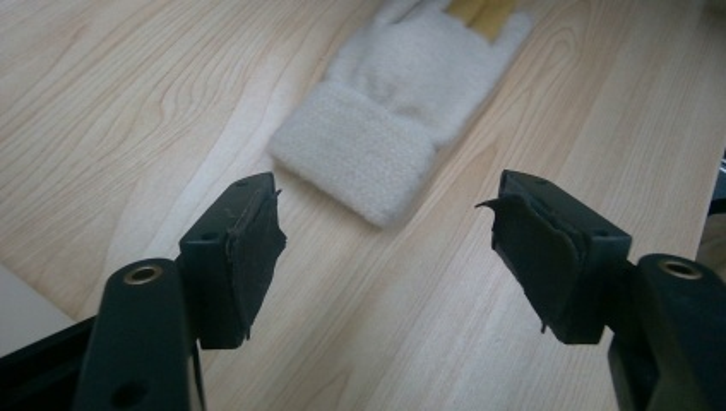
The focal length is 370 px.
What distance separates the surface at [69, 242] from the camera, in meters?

0.167 m.

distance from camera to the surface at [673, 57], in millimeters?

256 mm.

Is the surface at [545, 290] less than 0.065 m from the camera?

Nope.

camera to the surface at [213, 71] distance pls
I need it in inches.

8.3 in.

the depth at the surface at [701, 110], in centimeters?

23.9 cm.

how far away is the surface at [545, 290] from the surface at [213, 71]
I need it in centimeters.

20.4 cm.

